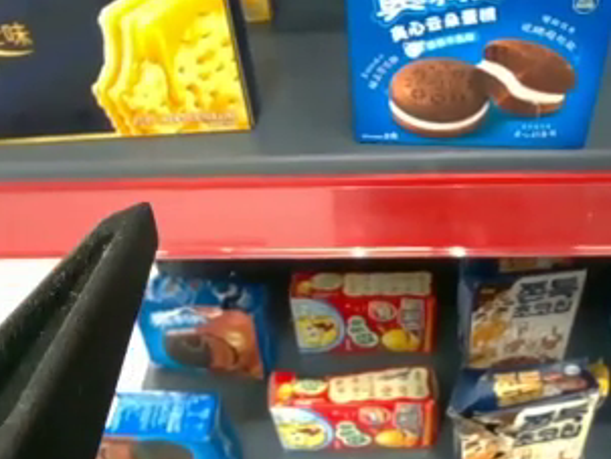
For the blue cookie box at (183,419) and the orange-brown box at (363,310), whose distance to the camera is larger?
The orange-brown box is more distant.
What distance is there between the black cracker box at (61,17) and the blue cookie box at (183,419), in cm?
I get 37.6 centimeters.
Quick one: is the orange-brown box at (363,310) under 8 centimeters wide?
no
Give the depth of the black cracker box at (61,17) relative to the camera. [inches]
It's about 11.5 inches away.
